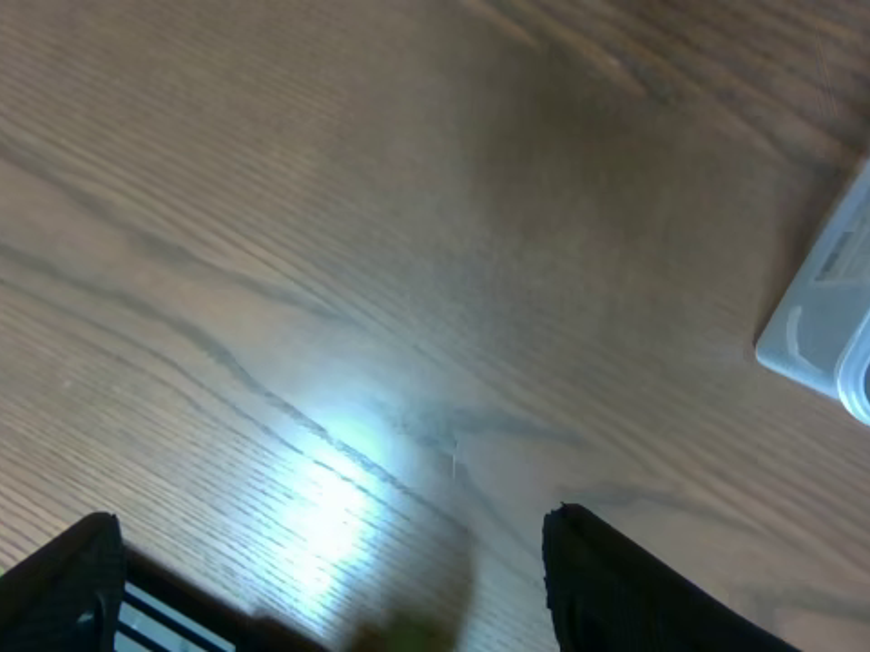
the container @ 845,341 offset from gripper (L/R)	0.191 metres to the right.
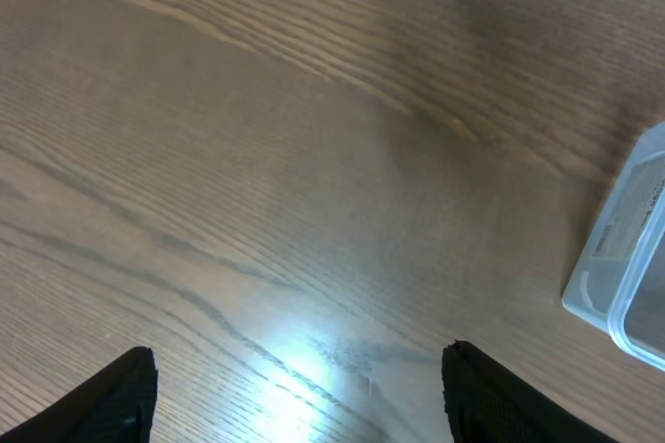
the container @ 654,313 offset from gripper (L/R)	0.270 metres to the right.
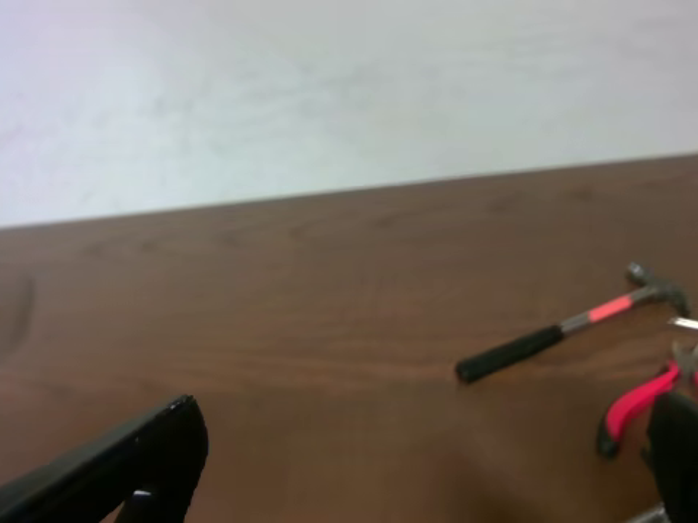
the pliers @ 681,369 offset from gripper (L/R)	0.164 metres to the right.
